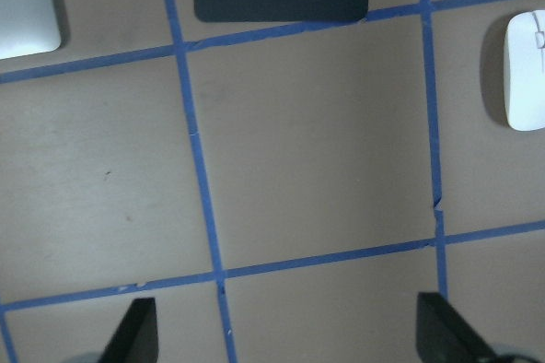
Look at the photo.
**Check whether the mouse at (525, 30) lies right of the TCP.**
yes

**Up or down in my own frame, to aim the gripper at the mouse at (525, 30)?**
up

